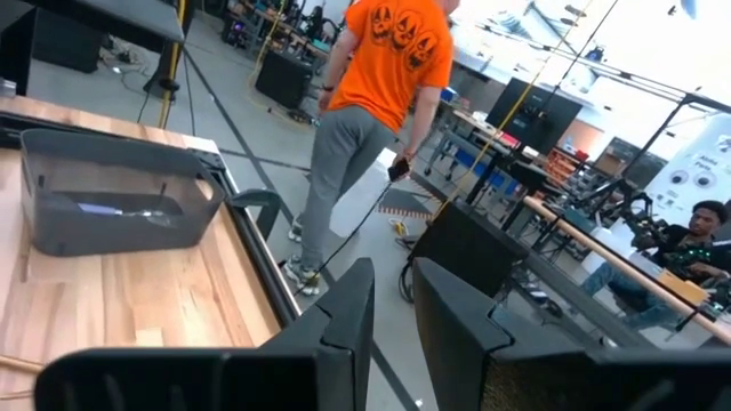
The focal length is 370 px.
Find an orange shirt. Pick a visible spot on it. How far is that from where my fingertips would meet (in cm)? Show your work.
Where the fingertips would meet: at (398, 271), depth ≈ 10.9 cm
Orange shirt: at (402, 61), depth ≈ 146.5 cm
Forward = object depth − fingertip depth = 146.5 − 10.9 = 135.6 cm
Right of the fingertips ≈ 14.9 cm
Down from the fingertips ≈ -60.1 cm
Distance = √(forward² + right² + down²) = √(135.6² + 14.9² + (-60.1)²) = 149.1 cm
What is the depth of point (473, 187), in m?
3.35
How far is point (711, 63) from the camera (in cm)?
335.6
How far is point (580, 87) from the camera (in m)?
4.27
